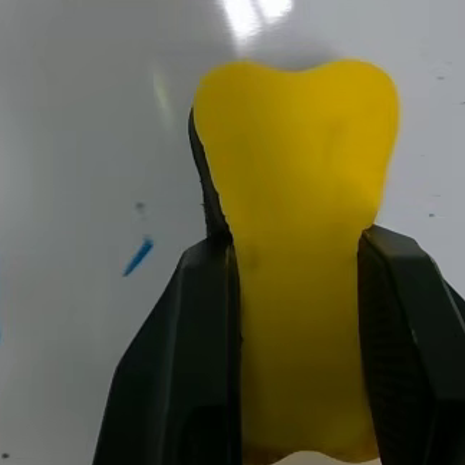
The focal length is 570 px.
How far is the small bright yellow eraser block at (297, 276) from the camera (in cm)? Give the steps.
True size ≈ 6.0 cm
Endpoints: (295, 73), (300, 450)
Apparent size = √((300 − 295)² + (450 − 73)²) = 377 px
Depth = focal length × true size ÷ apparent size = 570 × 6.0 ÷ 377 = 9.1 cm
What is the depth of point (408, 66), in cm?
12.4
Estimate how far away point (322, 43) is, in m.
0.124
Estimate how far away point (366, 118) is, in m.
0.093
